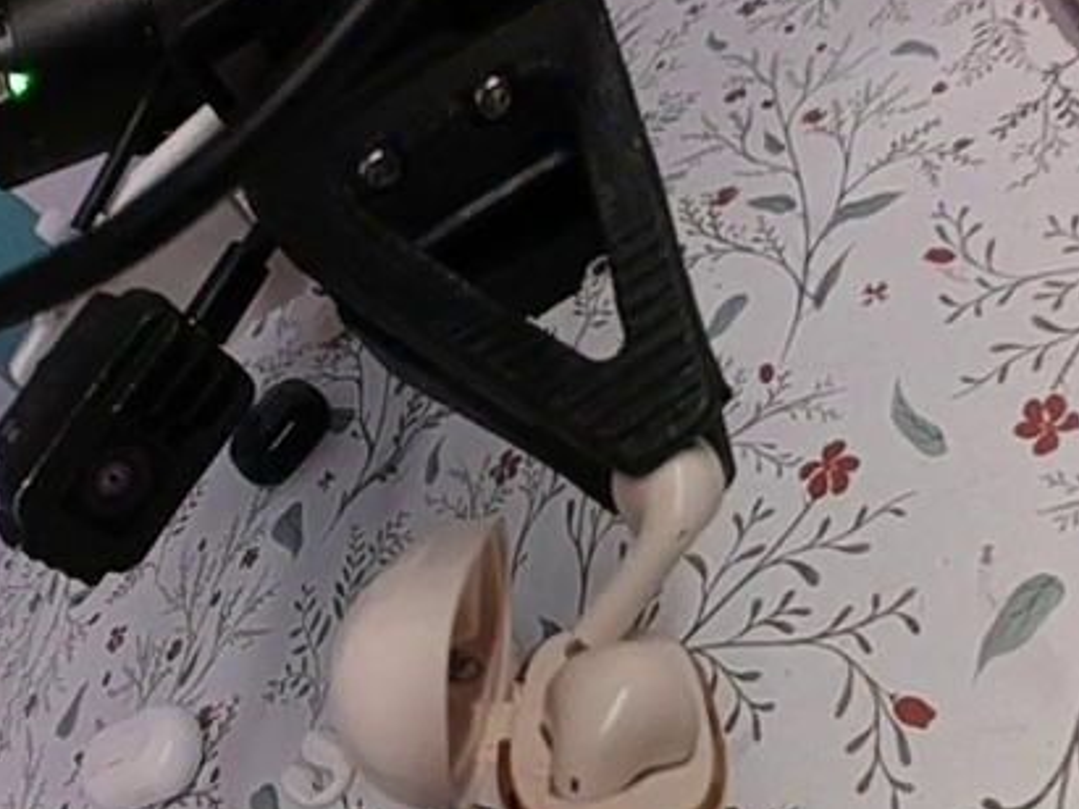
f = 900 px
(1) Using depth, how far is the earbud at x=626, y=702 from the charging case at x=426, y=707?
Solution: Straight line: 0.7 inches.
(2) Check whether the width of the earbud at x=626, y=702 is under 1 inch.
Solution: Yes
